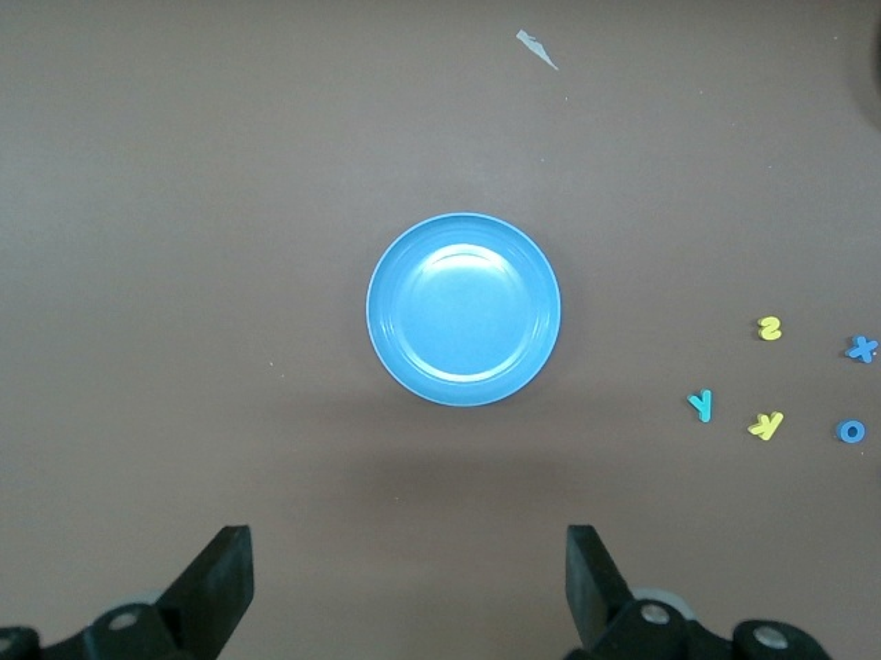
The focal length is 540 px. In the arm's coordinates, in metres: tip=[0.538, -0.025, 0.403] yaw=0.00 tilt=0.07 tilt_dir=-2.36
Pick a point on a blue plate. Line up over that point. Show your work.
Blue plate: pixel (464, 308)
Going straight down, the gripper lands at: (454, 342)
Gap right in the picture ≈ 0.012 m
Gap up in the picture ≈ 0.035 m
Picture right, in the arm's axes = (cos(yaw), sin(yaw)) = (cos(0.00), sin(0.00)) = (1.000, 0.000)
Picture up, in the arm's axes = (-sin(yaw), cos(yaw)) = (0.000, 1.000)
Move = gap right × picture right + gap up × picture up = 0.012 × (1.000, 0.000) + 0.035 × (0.000, 1.000) = (0.012, 0.035) m
New position = tip + move = (0.538, -0.025) + (0.012, 0.035) = (0.550, 0.010) m
Length of the move = √(0.012² + 0.035²) = 0.037 m
Already lined up (within 0.02 m)? 0.037 ≥ 0.02, so no
